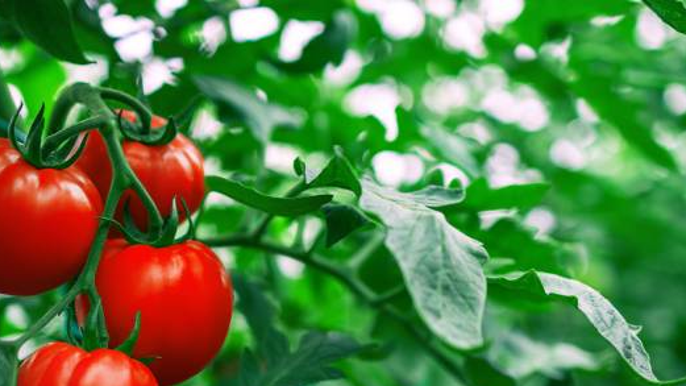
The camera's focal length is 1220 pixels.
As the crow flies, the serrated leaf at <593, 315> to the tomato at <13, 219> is 251 millimeters.
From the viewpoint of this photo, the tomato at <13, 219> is 534 millimeters away.
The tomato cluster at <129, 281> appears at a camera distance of 546 millimeters.
